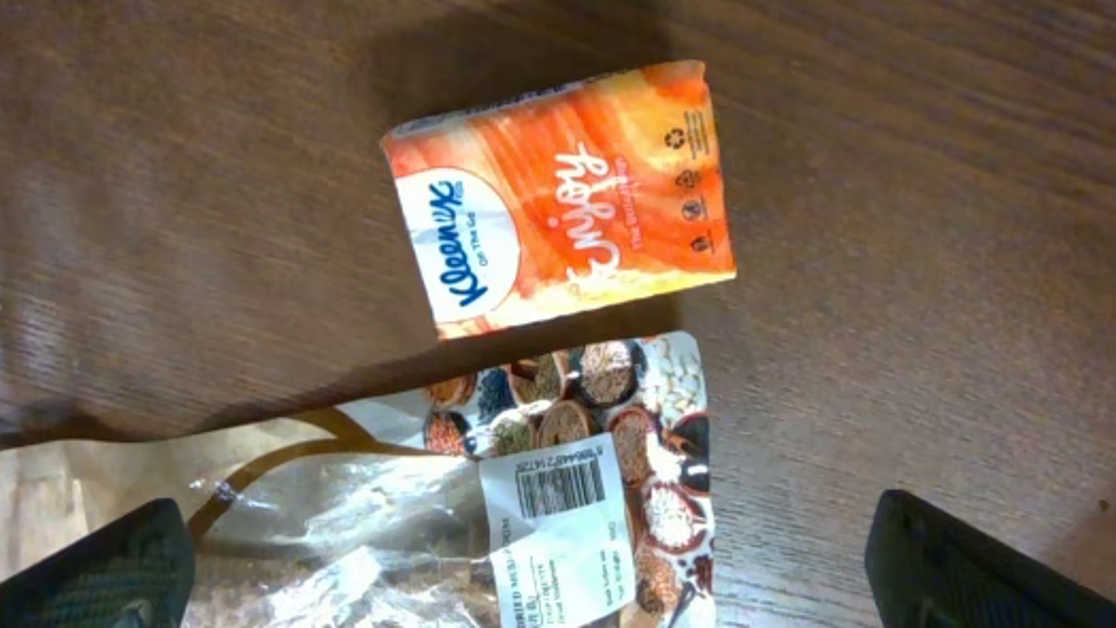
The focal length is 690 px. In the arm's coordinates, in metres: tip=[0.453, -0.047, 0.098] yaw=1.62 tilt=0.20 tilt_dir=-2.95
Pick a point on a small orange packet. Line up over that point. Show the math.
Small orange packet: pixel (559, 182)
Where the gripper would land: (542, 316)
Gap right in the image ~ 0.004 m
Gap up in the image ~ 0.041 m
Image right, in the arm's axes = (cos(yaw), sin(yaw)) = (cos(1.62), sin(1.62)) = (-0.049, 0.999)
Image up, in the arm's axes = (-sin(yaw), cos(yaw)) = (-0.999, -0.049)
Move = gap right * image right + gap up * image up = 0.004 * (-0.049, 0.999) + 0.041 * (-0.999, -0.049) = (-0.041, 0.002) m
Goal = tip + move = (0.453, -0.047) + (-0.041, 0.002) = (0.412, -0.045) m
Length of the move = sqrt((-0.041)**2 + 0.002**2) = 0.041 m
Already lined up (within 0.02 m)? 0.041 >= 0.02, so no
